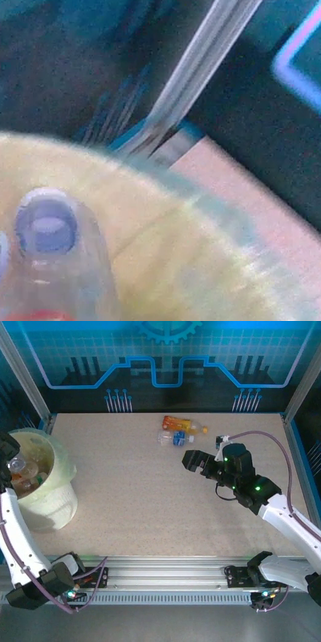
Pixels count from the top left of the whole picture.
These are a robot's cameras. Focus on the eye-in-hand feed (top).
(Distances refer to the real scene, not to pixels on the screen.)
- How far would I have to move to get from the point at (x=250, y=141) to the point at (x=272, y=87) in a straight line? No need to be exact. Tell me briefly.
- Approximately 9 cm.
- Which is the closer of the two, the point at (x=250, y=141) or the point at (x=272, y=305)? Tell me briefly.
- Should be the point at (x=272, y=305).
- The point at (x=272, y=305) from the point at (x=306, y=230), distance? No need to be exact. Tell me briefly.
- roughly 49 cm
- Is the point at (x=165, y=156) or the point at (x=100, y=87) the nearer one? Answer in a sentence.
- It looks like the point at (x=100, y=87) is nearer.
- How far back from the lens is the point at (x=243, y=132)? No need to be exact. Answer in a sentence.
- The camera is 69 cm from the point at (x=243, y=132).
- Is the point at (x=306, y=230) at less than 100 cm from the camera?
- Yes.
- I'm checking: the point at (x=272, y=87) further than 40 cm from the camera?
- Yes.
